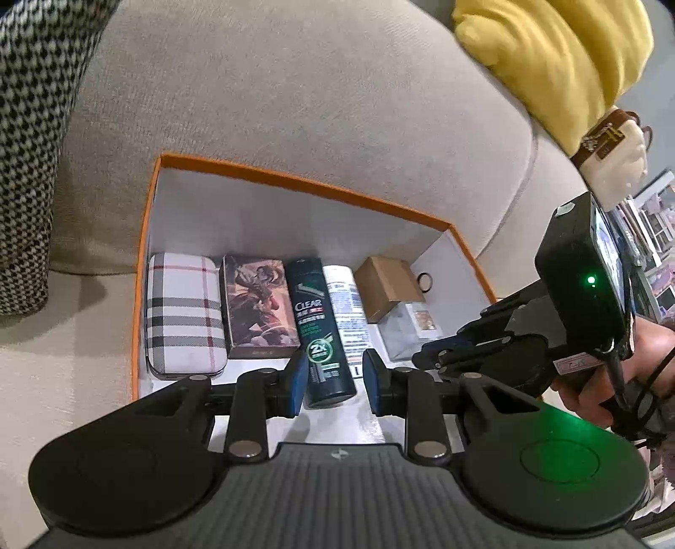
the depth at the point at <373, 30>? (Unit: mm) 180 mm
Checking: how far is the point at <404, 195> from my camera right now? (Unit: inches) 11.4 in
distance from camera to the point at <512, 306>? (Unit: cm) 18.6 cm
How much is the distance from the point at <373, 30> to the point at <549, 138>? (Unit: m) 0.354 m
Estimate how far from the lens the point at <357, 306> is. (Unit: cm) 29.6 cm
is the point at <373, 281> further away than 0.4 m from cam No
